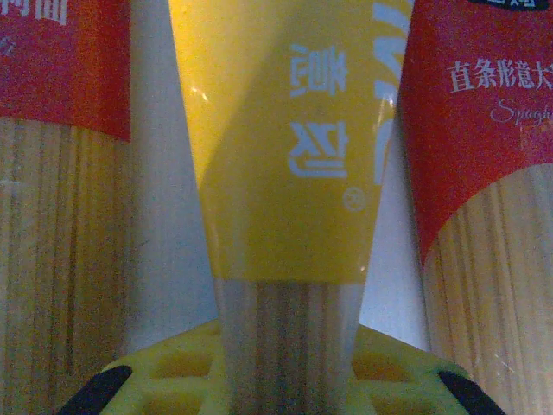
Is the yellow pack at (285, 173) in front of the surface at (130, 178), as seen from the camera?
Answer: Yes
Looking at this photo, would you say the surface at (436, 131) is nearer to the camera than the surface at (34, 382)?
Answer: No
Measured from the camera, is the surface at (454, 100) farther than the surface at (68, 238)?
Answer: Yes
